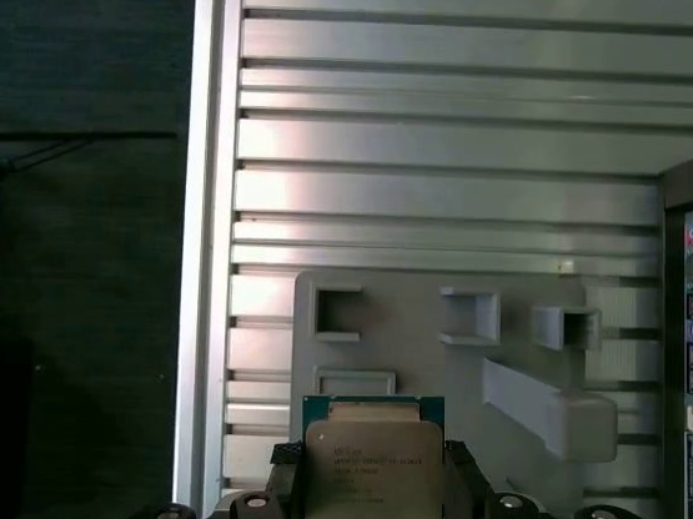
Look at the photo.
The distance from the slatted table at x=445, y=152 to pixel x=155, y=484 is 1123 millimetres.
The slatted table at x=445, y=152 appears at a camera distance of 381 millimetres.
The Euclidean distance from pixel x=437, y=303 to the grey tray at x=420, y=364 measures 47 millimetres.
